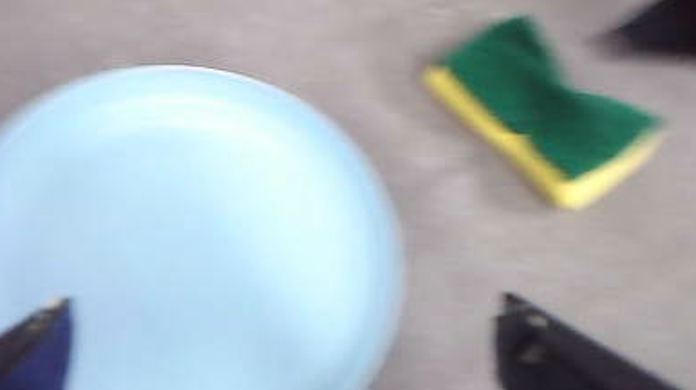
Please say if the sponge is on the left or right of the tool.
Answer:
right
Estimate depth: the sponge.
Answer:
around 17.1 in
